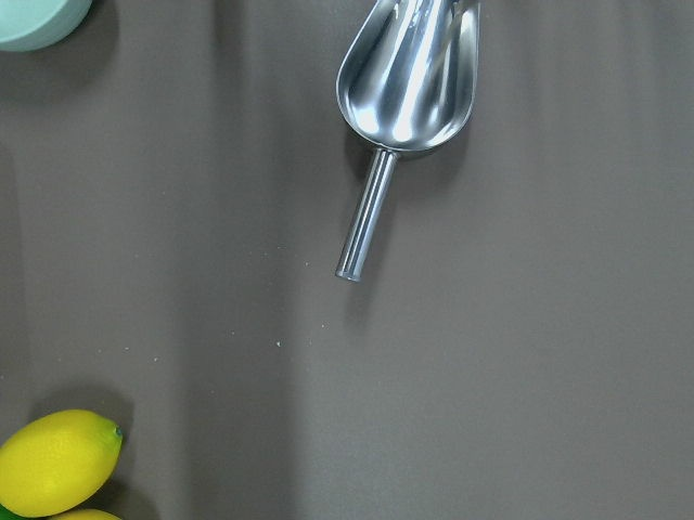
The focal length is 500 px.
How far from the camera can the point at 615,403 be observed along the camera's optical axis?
0.392 metres

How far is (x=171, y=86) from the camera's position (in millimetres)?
406

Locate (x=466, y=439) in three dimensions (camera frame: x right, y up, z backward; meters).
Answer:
(0.093, -0.142, -0.393)

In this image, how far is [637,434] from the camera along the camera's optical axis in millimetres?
391

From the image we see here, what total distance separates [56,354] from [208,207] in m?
0.170

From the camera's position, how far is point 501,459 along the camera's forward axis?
1.287 feet

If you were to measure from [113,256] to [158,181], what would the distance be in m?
0.070

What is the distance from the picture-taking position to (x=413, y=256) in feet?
1.305

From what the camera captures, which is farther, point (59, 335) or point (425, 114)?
point (59, 335)

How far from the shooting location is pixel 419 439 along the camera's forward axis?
1.292 ft

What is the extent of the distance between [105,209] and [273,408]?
209 millimetres

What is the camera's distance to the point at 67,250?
0.404 m

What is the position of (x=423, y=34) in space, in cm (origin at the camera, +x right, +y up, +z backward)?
(5.8, 17.2, -38.4)

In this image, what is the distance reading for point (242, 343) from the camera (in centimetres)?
39.9

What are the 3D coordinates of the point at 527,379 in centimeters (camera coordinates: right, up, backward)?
(14.1, -9.5, -39.4)

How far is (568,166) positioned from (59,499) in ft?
1.471

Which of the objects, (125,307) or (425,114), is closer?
(425,114)

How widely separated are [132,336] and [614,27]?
45.8cm

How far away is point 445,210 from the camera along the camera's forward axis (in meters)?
0.398

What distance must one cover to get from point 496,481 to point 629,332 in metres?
0.157
